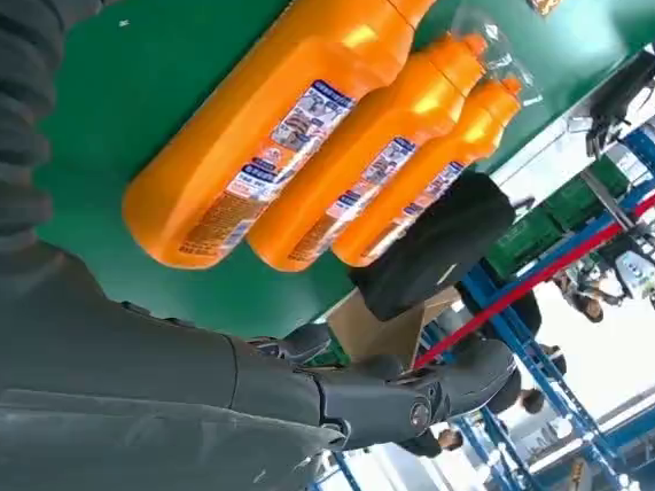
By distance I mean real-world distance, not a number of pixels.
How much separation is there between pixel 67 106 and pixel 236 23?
0.112m

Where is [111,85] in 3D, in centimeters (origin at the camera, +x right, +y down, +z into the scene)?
(-12.7, -9.6, 31.3)

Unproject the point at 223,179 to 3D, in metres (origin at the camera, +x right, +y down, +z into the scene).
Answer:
(-0.068, -0.044, 0.341)

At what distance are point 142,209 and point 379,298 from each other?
496 mm

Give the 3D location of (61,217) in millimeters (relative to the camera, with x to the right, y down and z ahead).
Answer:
(-194, -21, 391)

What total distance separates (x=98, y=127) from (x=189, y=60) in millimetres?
73

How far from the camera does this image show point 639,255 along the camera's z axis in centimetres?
350.7

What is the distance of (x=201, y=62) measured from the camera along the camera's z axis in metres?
0.332

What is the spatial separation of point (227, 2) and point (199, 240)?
16.1 centimetres

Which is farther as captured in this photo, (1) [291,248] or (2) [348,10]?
(1) [291,248]

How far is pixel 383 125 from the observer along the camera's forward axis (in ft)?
1.329

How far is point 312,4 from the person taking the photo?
0.296 m

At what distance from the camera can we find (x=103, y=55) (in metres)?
0.294

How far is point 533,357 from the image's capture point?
2827 millimetres

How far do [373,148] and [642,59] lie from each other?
23.22 inches

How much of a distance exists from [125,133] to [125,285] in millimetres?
220

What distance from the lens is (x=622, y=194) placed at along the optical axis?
230.8cm

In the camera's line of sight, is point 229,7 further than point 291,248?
No

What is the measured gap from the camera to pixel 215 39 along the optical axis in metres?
0.322

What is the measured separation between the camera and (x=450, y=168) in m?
0.527
